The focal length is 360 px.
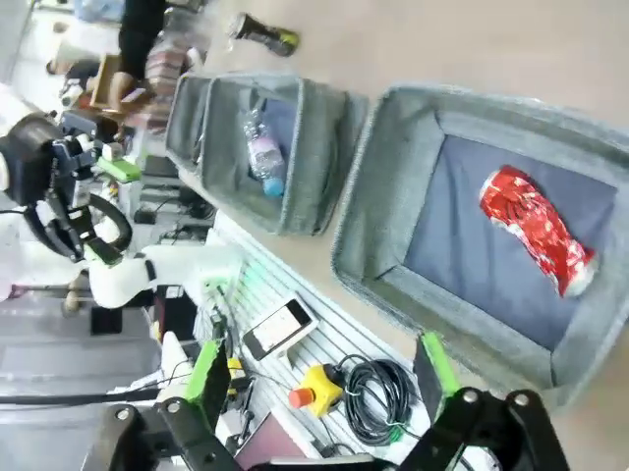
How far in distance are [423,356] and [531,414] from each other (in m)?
0.054

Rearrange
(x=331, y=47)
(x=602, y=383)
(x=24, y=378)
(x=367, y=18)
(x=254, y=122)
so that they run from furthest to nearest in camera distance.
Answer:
1. (x=24, y=378)
2. (x=254, y=122)
3. (x=331, y=47)
4. (x=367, y=18)
5. (x=602, y=383)

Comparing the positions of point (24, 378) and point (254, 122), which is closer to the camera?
point (254, 122)

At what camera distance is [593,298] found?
0.783 feet

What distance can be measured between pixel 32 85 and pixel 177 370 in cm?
523.7

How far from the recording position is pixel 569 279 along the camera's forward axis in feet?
0.752

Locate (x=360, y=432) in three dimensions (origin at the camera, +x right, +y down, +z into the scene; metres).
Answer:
(0.086, 0.350, 0.585)

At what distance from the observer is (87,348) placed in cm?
337.8

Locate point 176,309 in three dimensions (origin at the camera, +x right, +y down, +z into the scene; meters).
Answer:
(-0.857, 0.420, 2.074)

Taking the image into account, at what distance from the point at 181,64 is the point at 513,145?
203.0cm

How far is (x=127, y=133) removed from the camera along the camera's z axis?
2.189 meters

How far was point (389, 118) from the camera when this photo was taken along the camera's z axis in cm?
35.5

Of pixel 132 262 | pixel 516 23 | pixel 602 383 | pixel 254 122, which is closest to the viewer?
pixel 602 383

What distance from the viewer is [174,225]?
2518 millimetres

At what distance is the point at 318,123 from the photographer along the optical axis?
1.399ft

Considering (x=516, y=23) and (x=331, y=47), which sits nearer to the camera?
(x=516, y=23)

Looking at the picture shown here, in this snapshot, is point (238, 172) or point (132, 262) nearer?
point (238, 172)

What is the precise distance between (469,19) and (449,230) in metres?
0.261

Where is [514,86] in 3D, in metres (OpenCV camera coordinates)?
(0.211, -0.164, 0.305)

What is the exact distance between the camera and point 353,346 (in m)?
0.649

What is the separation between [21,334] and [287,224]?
4.262 meters

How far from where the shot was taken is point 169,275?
920 millimetres

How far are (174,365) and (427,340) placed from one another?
3.599 ft
